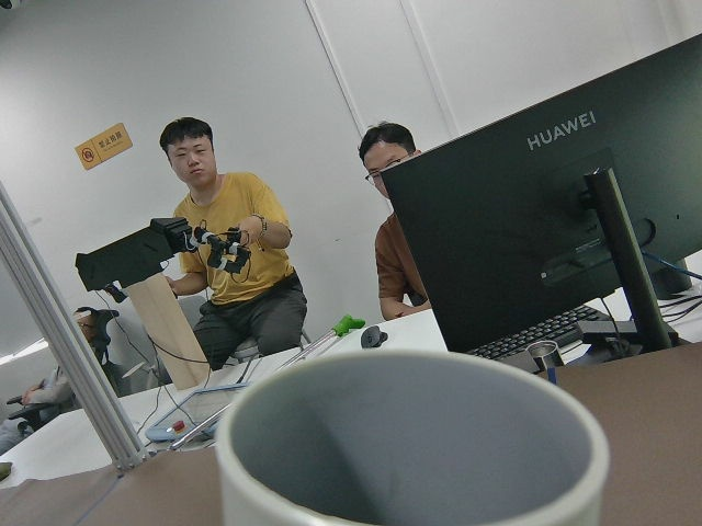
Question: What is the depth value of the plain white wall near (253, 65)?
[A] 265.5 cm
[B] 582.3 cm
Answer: [A]

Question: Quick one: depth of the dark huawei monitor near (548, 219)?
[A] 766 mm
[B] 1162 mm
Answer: [A]

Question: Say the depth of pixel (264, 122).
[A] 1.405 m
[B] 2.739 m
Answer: [B]

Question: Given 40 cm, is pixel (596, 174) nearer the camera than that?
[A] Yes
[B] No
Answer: [B]

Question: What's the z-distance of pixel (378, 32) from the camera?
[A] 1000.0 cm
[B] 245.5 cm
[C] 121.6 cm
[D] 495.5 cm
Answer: [B]

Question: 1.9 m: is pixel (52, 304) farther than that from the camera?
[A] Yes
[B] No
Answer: [B]

